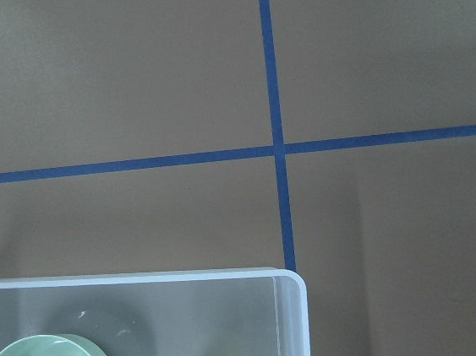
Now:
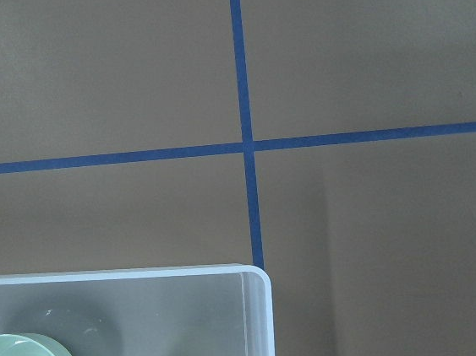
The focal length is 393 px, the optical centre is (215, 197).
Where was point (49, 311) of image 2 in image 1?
[83, 313]
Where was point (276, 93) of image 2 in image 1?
[307, 96]
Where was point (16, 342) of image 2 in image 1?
[53, 342]
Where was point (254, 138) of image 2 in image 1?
[285, 141]
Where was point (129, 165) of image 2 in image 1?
[161, 170]
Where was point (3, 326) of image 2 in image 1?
[41, 326]
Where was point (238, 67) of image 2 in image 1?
[267, 71]
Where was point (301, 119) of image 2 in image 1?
[332, 121]
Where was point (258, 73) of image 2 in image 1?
[288, 77]
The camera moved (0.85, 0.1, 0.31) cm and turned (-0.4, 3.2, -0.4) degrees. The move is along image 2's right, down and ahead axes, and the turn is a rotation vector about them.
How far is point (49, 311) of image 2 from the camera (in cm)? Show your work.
In image 1: (83, 313)
Lens distortion: small
Without the rotation = (83, 313) rotated by (0.4, -3.2, 0.4) degrees = (58, 311)
Parallax in x = 58 − 49 = 9 px, too small to triangulate
Estimated depth ≈ 37.2 cm
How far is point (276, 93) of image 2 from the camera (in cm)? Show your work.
In image 1: (307, 96)
Lens distortion: small
Without the rotation = (307, 96) rotated by (0.4, -3.2, 0.4) degrees = (285, 95)
Parallax in x = 285 − 276 = 9 px, too small to triangulate
Estimated depth ≈ 37.7 cm
